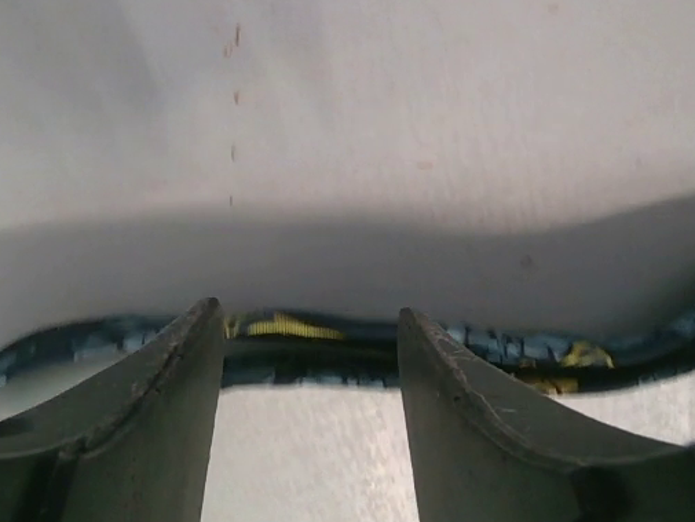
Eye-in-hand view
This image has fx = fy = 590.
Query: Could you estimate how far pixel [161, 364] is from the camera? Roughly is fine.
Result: 10cm, roughly.
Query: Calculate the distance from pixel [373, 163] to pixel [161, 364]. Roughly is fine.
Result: Looks like 10cm.
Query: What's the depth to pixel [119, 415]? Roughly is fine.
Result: The depth is 8cm.
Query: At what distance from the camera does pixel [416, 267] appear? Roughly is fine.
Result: I'd say 20cm.
